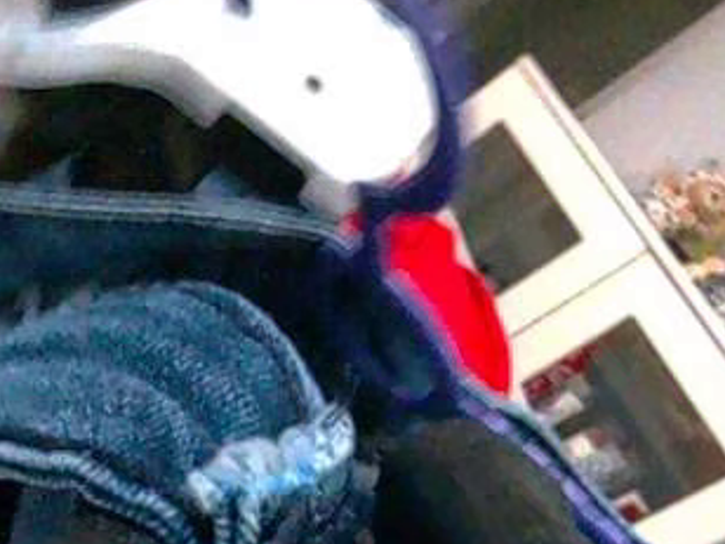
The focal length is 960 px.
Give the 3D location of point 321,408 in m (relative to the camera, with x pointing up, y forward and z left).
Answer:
(-0.014, 0.096, 0.004)

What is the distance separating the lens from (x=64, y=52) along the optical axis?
198 millimetres

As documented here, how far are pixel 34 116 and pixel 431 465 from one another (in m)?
0.155

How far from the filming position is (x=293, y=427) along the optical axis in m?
0.090

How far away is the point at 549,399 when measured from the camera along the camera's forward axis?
4.543ft

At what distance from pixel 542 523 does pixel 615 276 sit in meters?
1.309

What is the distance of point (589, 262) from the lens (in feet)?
4.474

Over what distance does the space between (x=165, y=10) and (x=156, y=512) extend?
149 mm

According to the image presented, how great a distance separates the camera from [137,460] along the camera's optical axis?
0.258 feet

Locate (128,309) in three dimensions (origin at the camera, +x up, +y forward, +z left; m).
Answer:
(-0.004, 0.107, 0.027)

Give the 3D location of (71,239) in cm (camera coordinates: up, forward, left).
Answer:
(0.6, 15.2, 4.8)

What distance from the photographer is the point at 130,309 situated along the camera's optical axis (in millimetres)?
107

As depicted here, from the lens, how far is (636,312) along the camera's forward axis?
4.311 feet

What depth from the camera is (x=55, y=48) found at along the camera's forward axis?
7.81 inches

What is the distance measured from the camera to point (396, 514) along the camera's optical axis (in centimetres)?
8.0

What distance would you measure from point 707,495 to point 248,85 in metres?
1.148
